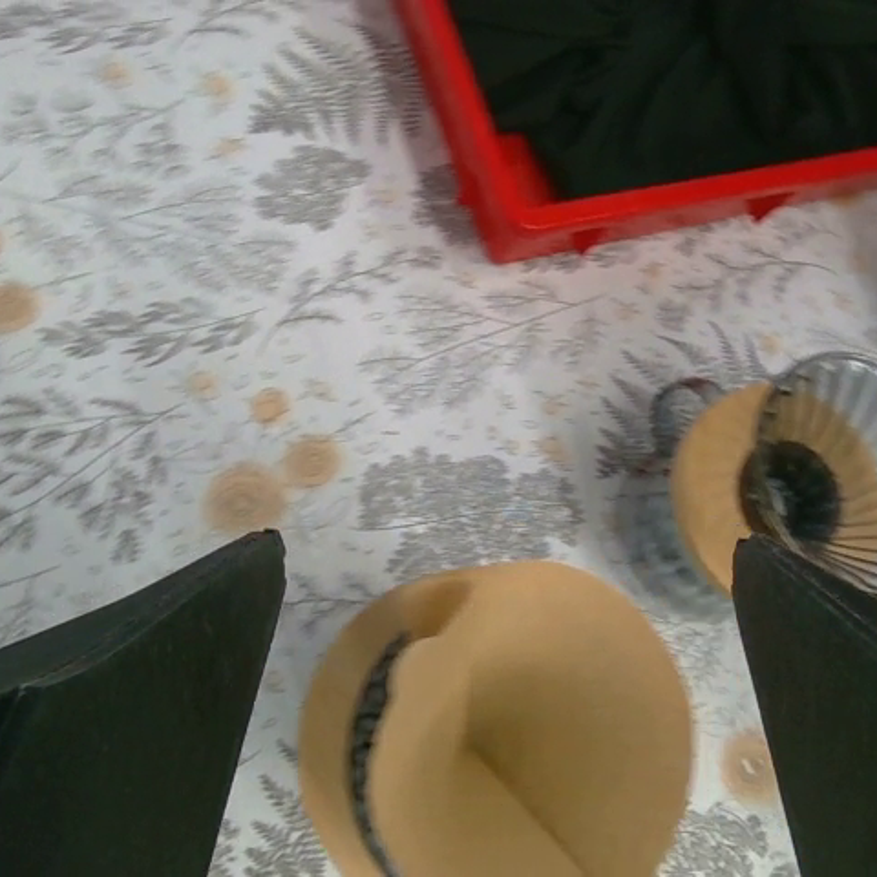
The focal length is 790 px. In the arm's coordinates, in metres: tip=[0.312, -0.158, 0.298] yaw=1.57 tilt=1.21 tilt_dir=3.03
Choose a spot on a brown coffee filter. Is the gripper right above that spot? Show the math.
Brown coffee filter: pixel (536, 735)
Where the gripper would land: (429, 601)
Offset right in the picture ≈ 0.045 m
Offset up in the picture ≈ -0.038 m
Picture right, in the arm's axes = (cos(yaw), sin(yaw)) = (cos(1.57), sin(1.57)) = (0.001, 1.000)
Picture up, in the arm's axes = (-sin(yaw), cos(yaw)) = (-1.000, 0.001)
Move = offset right · picture right + offset up · picture up = 0.045 · (0.001, 1.000) + (-0.038) · (-1.000, 0.001) = (0.038, 0.045) m
New position = tip + move = (0.312, -0.158) + (0.038, 0.045) = (0.350, -0.113) m
Length of the move = √(0.038² + 0.045²) = 0.059 m
Lined up (within 0.02 m)? 0.059 ≥ 0.02, so no
